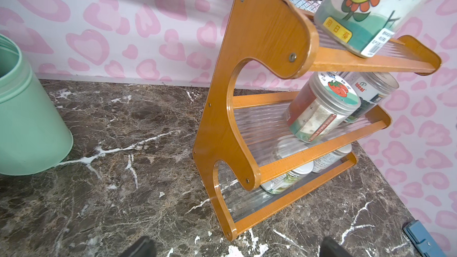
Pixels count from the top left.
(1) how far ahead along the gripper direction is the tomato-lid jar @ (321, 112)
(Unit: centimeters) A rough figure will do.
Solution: 19
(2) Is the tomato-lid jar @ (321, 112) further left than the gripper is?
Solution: No
